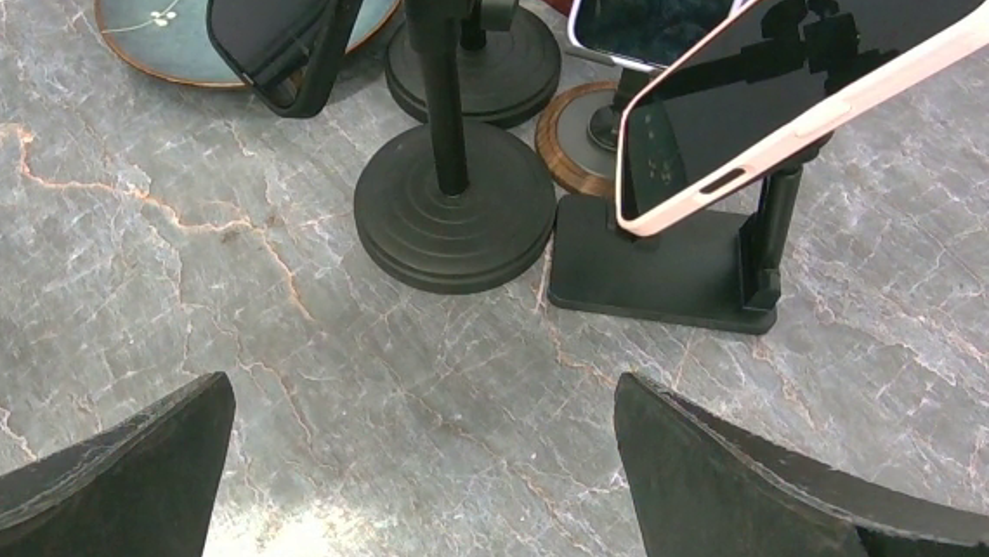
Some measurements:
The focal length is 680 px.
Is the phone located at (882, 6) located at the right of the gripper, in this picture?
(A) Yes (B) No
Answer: (A) Yes
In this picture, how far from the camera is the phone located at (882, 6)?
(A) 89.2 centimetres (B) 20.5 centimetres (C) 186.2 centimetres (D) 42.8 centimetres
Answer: (B) 20.5 centimetres
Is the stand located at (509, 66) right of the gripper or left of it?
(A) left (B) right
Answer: (B) right
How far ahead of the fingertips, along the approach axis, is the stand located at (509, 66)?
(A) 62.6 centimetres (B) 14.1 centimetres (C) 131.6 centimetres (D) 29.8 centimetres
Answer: (D) 29.8 centimetres
